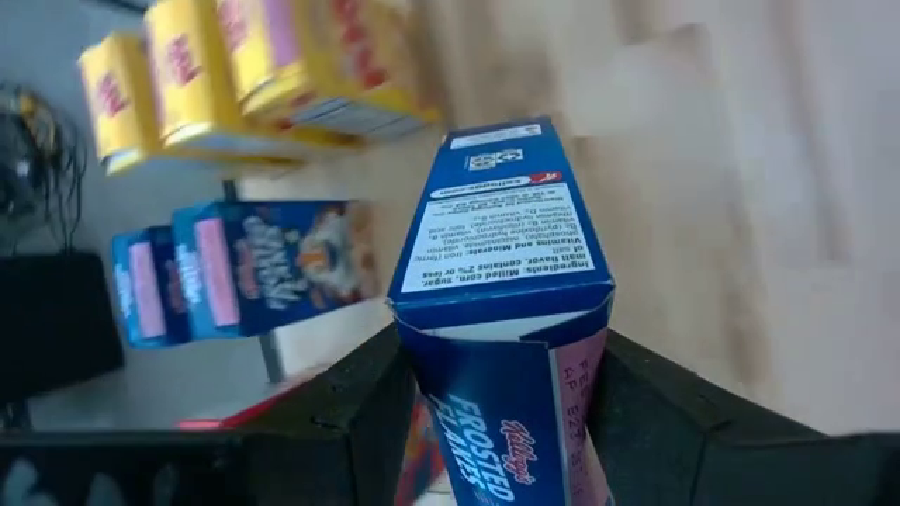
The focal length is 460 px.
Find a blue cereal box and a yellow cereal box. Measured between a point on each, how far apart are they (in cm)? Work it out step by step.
Blue cereal box: at (501, 290), depth ≈ 7.8 cm
Yellow cereal box: at (204, 124), depth ≈ 22.6 cm
Gap in the image plane ≈ 15.1 cm
Depth gap = 22.6 - 7.8 = 14.8 cm
Distance = √(gap in the image plane² + depth gap²) = √(15.1² + 14.8²) = 21.1 cm
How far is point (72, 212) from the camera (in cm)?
221.3
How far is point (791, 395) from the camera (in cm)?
26.5
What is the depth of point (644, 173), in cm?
28.8
